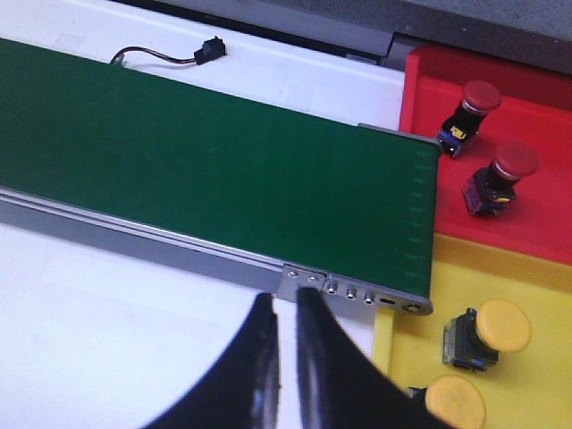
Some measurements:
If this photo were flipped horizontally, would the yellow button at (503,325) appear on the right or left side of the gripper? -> Left
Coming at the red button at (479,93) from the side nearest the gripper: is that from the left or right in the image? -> Left
